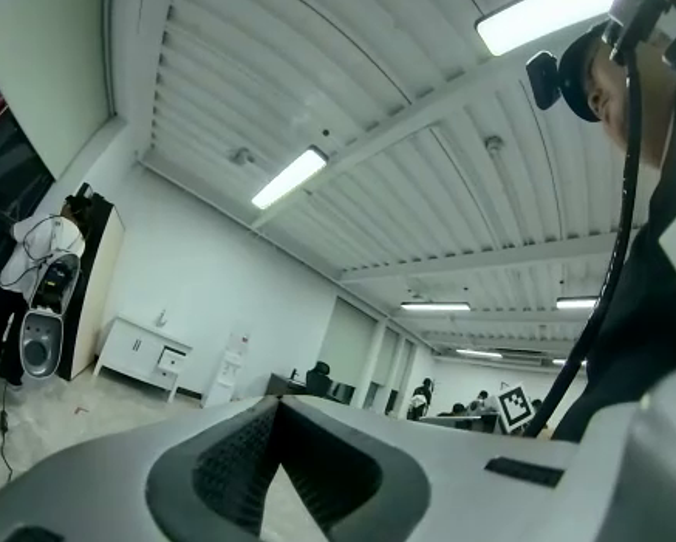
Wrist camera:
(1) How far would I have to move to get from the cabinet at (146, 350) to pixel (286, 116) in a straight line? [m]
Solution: 2.94
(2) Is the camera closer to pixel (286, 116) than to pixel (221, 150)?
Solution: Yep
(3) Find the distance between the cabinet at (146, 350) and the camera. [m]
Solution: 2.04
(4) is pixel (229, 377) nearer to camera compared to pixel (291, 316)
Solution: Yep
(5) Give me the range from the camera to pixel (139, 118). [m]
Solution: 1.78
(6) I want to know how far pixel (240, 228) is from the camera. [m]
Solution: 3.59
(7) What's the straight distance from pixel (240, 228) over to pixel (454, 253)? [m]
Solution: 3.19
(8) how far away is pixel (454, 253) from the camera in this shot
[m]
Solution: 3.10
